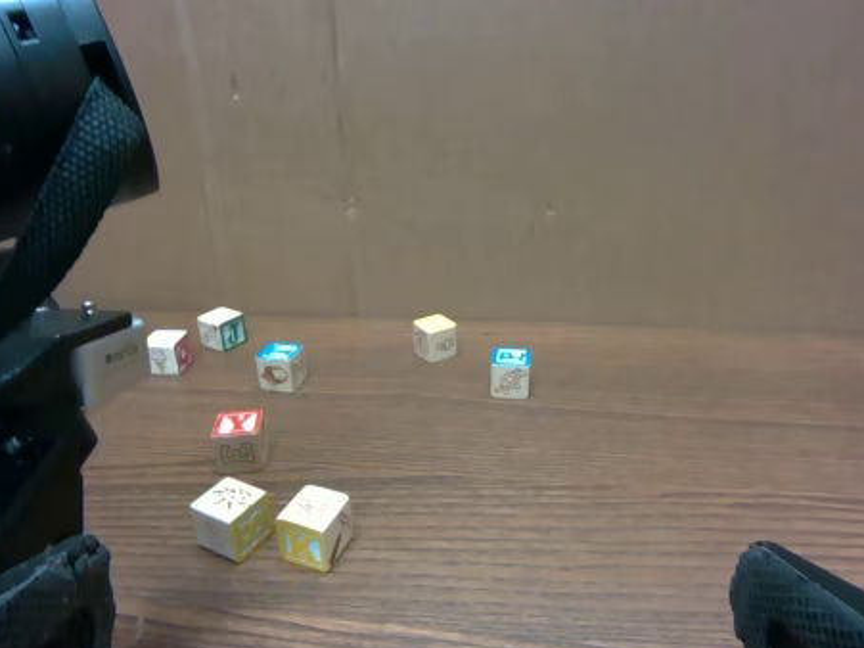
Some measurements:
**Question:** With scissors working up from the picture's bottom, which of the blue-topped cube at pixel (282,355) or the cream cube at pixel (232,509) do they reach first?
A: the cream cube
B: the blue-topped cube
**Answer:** A: the cream cube

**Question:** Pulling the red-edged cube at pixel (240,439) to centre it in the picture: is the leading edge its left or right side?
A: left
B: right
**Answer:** B: right

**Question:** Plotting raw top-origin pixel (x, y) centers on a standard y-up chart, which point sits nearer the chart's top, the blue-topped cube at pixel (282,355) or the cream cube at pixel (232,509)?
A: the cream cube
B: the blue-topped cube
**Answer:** A: the cream cube

